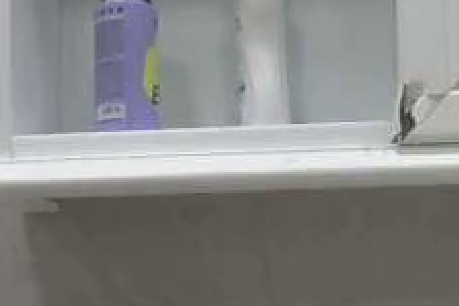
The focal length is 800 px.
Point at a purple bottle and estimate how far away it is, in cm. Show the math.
Position in the image: (124, 17)
Opposite edges: (96, 46), (156, 46)
Span in the image = 156 - 96 = 60 px
True span ≈ 4.0 cm
Distance = focal length * true span / span in the image = 800 * 4.0 / 60 = 53.3 cm
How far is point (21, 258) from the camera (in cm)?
61.9
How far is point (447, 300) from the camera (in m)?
0.59
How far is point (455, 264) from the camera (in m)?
0.59
